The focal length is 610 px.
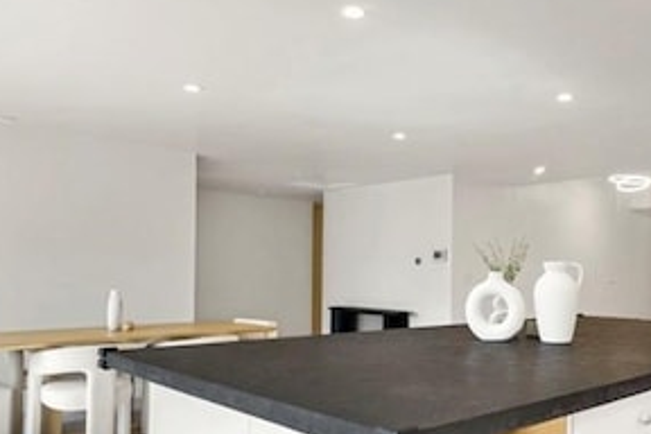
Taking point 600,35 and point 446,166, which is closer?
point 600,35

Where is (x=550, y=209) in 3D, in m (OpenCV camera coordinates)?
(3.29, -0.11, 8.55)

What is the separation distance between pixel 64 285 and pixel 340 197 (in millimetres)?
4058

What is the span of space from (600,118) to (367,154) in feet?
7.75

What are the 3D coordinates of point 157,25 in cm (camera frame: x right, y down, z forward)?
(-76, -89, 316)

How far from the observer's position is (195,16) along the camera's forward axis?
3015 millimetres

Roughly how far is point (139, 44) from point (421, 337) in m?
2.15

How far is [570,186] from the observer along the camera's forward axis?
8.91 meters

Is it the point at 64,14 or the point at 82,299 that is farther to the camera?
the point at 82,299

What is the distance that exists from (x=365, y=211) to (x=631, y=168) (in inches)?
135

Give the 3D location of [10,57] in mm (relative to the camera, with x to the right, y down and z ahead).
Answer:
(-1669, -845, 3744)

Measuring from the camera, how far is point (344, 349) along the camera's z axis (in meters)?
2.09

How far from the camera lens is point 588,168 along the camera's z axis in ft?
21.3

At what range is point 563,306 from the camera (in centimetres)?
214

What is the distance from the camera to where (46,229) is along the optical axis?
18.3 ft

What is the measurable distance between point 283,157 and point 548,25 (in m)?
3.81

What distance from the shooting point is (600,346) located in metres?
2.07

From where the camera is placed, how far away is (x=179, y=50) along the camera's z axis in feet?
11.5

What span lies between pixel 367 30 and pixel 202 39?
33.4 inches

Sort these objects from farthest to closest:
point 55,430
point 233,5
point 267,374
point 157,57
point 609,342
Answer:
1. point 55,430
2. point 157,57
3. point 233,5
4. point 609,342
5. point 267,374

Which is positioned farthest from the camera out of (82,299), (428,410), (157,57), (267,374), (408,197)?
(408,197)

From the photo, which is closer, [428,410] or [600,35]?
[428,410]

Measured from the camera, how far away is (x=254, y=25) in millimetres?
3078
